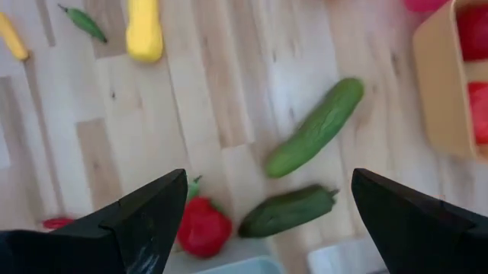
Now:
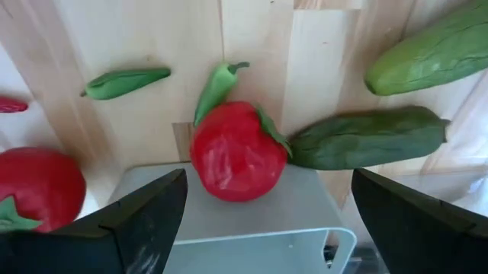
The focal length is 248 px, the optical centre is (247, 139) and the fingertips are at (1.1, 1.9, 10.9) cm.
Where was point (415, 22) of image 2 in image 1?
[283, 137]
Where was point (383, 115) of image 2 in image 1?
[294, 193]
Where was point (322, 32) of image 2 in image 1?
[239, 156]
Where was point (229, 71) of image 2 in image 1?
[194, 182]
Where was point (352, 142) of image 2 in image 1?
[275, 211]
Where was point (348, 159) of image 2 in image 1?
[277, 224]
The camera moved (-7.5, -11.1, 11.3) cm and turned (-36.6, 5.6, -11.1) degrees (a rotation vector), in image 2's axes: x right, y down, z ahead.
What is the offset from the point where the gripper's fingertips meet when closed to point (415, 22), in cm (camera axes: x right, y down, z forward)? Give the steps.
Match in image 1: (283, 137)
Lens distortion: small
Corrected for the turn = (283, 137) rotated by (36.6, -5.6, 11.1) degrees = (281, -39)
Parallax in x = 281 - 415 = -134 px
Pixels from centre = 281 - 247 = 34 px
Depth = (focal length · move right - pixels from centre · move ahead) / parallax = (248 · (-7.5) - 34 · 11.3) / (-134) = (-1860 - 384.2) / (-134) = -2244.2 / (-134) = 16.7 cm
Right of the camera ≈ 11.5 cm
Down from the camera ≈ -8.0 cm
From the fingertips = (right, down, depth) - fingertips = (11.5, -8.0, 16.7) - (1.1, 1.9, 10.9) = (10.4, -9.9, 5.8) cm
Would closing now pinch that exact spot? no
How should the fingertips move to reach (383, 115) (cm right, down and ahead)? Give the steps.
Match in image 1: (294, 193)
Lens distortion: small
Corrected for the turn = (294, 193) rotated by (36.6, -5.6, 11.1) degrees = (275, 35)
Parallax in x = 275 - 383 = -108 px
Pixels from centre = 275 - 247 = 28 px
Depth = (focal length · move right - pixels from centre · move ahead) / parallax = (248 · (-7.5) - 28 · 11.3) / (-108) = (-1860 - 316.4) / (-108) = -2176.4 / (-108) = 20.2 cm
Right of the camera = (x - centre x) · depth / focal length = (383 - 247) · 20.2 / 248 = 11.1 cm
Down from the camera = (y - centre y) · depth / focal length = (115 - 139) · 20.2 / 248 = -2.0 cm
From the fingertips = (right, down, depth) - fingertips = (11.1, -2.0, 20.2) - (1.1, 1.9, 10.9) = (10.0, -3.9, 9.3) cm
Would closing now pinch that exact spot? no
